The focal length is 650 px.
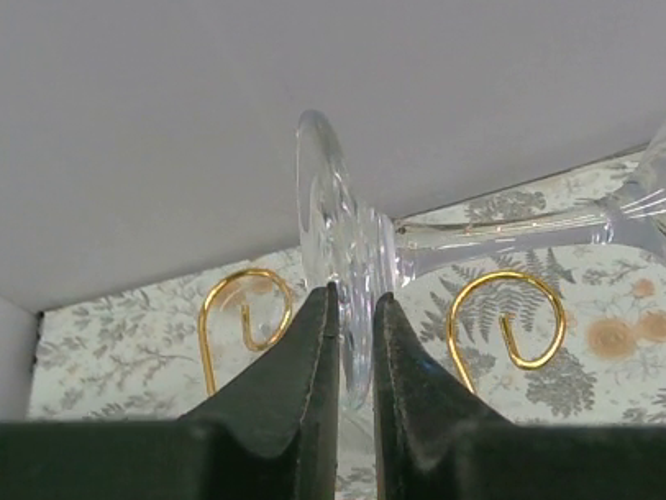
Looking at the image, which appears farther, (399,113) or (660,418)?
(399,113)

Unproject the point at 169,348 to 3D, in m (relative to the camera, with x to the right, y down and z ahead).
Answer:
(-0.173, 0.104, 0.697)

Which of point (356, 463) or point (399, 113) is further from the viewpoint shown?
point (399, 113)

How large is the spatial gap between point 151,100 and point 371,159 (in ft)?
0.696

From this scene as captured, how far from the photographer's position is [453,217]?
671 millimetres

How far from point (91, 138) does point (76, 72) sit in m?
0.072

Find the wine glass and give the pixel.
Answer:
[542, 231]

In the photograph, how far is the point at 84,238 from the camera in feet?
2.238

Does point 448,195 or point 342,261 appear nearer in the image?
point 342,261

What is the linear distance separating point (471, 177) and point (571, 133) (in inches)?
4.31

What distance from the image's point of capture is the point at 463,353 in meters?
0.590

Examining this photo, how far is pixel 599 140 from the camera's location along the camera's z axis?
25.30 inches

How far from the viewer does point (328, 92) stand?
556 millimetres

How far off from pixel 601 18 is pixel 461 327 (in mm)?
297

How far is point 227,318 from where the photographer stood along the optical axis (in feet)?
2.272

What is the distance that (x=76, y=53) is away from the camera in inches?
19.51

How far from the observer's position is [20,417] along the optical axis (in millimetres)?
722

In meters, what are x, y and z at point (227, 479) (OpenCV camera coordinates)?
(-0.007, 0.015, 0.043)
